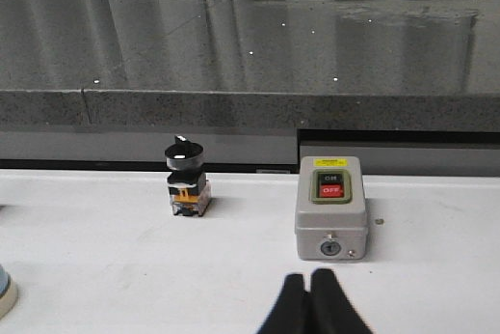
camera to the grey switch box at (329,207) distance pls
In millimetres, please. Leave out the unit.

379

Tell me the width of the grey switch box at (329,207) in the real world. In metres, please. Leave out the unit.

0.057

